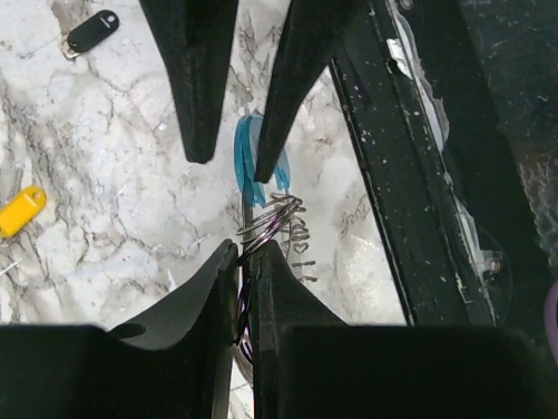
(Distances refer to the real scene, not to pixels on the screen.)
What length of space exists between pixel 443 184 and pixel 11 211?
0.358 metres

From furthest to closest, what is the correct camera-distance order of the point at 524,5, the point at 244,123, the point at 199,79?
the point at 524,5, the point at 244,123, the point at 199,79

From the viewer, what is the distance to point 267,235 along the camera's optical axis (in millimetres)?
135

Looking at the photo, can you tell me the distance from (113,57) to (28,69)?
72 millimetres

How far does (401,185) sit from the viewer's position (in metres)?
0.372

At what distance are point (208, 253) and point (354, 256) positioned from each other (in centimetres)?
12.0

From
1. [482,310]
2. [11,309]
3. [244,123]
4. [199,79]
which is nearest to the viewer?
[199,79]

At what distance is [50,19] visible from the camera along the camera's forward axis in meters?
0.364

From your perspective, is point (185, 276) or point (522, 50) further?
point (522, 50)

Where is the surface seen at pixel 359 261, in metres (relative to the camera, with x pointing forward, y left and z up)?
(0.365, -0.066, -0.043)

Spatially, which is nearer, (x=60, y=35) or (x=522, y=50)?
(x=60, y=35)

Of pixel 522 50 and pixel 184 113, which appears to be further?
pixel 522 50

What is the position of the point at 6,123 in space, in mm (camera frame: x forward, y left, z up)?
(354, 228, 72)

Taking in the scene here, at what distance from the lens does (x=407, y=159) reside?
0.375 metres

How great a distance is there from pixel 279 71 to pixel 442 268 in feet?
1.005

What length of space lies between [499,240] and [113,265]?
0.321 metres

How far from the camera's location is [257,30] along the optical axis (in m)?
0.376

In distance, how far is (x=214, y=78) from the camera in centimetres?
12.7

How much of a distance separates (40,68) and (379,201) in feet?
1.011

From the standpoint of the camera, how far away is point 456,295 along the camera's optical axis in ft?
1.206

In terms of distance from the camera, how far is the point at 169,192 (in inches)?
14.13

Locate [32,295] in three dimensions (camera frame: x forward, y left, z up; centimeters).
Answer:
(34.5, 19.7, -6.9)

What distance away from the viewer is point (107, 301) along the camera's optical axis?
0.348 m
